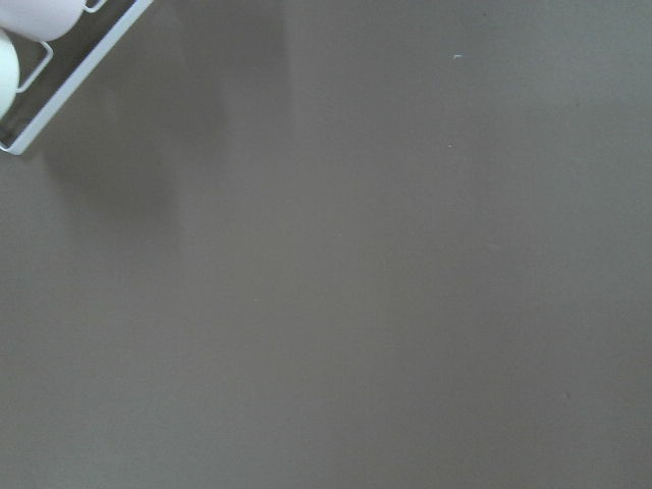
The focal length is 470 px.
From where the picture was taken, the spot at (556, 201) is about 416mm away.
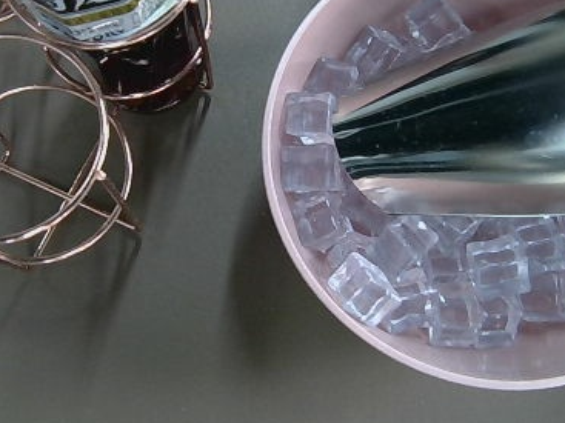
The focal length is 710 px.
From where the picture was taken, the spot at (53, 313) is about 378mm away.
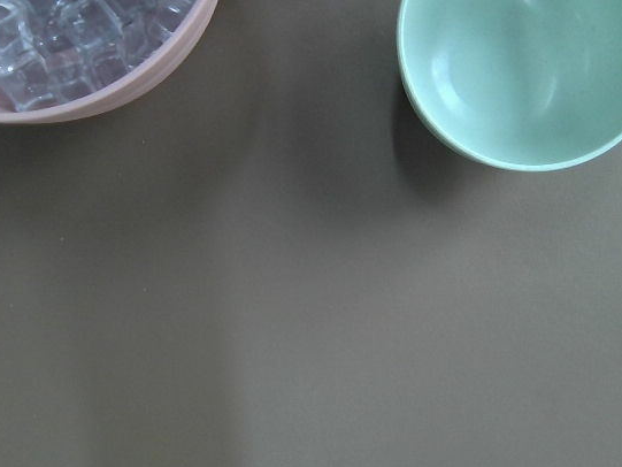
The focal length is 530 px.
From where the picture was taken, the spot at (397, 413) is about 319mm away.
